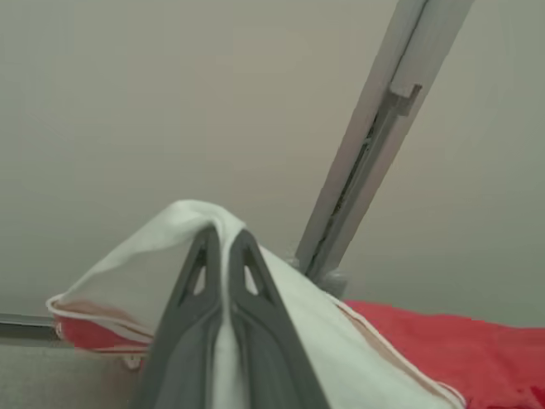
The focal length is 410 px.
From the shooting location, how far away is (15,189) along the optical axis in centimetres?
37.3

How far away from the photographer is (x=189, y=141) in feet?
1.282

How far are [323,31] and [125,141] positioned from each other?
20.5 centimetres

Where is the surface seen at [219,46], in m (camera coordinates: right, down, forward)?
(-0.044, -0.134, 0.342)

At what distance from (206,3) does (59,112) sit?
0.156 metres

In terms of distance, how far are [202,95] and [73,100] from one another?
0.112 m

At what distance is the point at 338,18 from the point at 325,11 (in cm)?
1.5

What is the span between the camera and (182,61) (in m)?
0.342

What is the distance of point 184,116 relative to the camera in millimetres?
373

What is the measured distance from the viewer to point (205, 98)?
36.7 cm

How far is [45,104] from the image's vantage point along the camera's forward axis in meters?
0.330

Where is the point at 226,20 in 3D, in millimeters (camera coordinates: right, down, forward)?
(-38, -151, 331)

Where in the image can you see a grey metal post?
(407, 86)

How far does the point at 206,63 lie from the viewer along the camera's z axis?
34.8 cm

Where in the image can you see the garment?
[531, 369]

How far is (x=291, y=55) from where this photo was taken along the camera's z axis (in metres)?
0.366
